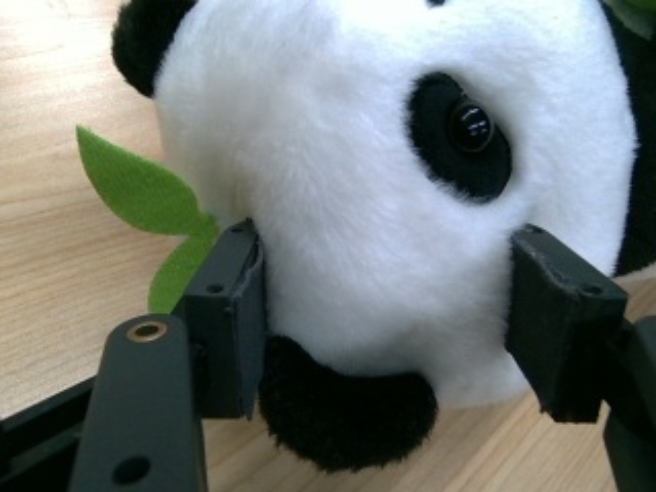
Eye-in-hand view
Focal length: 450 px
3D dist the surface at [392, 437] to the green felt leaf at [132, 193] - 83 mm
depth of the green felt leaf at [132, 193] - 111 mm
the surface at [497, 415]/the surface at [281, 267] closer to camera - The surface at [281, 267]
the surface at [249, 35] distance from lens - 83 mm
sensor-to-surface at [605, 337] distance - 64 mm
